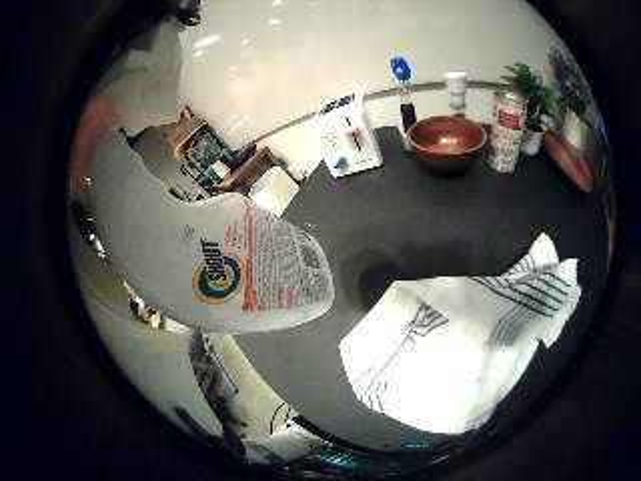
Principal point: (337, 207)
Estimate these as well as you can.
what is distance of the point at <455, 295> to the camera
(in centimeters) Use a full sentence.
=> The camera sees the point at <455, 295> at a depth of 14.2 centimeters.
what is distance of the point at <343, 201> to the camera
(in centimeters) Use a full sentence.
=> The camera sees the point at <343, 201> at a depth of 40.3 centimeters.
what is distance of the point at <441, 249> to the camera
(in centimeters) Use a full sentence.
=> The camera sees the point at <441, 249> at a depth of 22.5 centimeters.
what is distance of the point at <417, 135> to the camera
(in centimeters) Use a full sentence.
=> The camera sees the point at <417, 135> at a depth of 34.7 centimeters.
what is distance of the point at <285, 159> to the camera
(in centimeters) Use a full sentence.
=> The camera sees the point at <285, 159> at a depth of 119.5 centimeters.
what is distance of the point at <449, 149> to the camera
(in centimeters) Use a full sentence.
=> The camera sees the point at <449, 149> at a depth of 33.3 centimeters.
